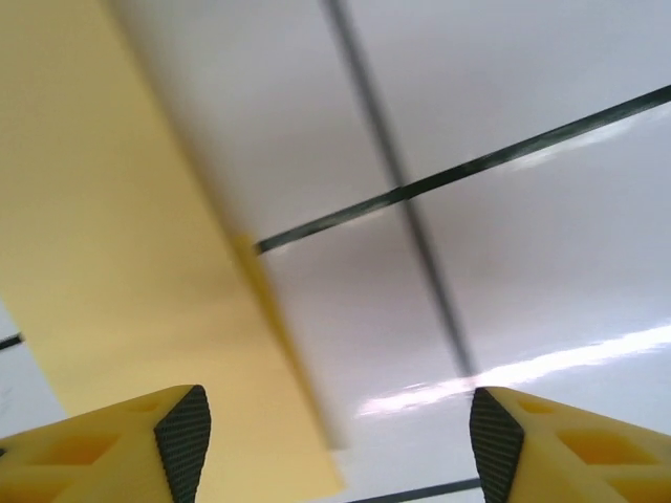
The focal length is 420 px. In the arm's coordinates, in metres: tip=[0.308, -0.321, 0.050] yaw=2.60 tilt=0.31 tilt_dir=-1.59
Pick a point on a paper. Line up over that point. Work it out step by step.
Paper: at (115, 262)
Spot straight below the gripper: (359, 333)
Offset right in the picture ≈ -0.088 m
Offset up in the picture ≈ 0.020 m
Picture right, in the arm's axes = (cos(yaw), sin(yaw)) = (cos(2.60), sin(2.60)) = (-0.857, 0.516)
Picture up, in the arm's axes = (-sin(yaw), cos(yaw)) = (-0.516, -0.857)
Move = offset right × picture right + offset up × picture up = -0.088 × (-0.857, 0.516) + 0.020 × (-0.516, -0.857) = (0.065, -0.063) m
Target = tip + move = (0.308, -0.321) + (0.065, -0.063) = (0.373, -0.384) m
Length of the move = √(0.065² + (-0.063)²) = 0.091 m
Lined up before the move (within 0.02 m)? 0.091 ≥ 0.02, so no
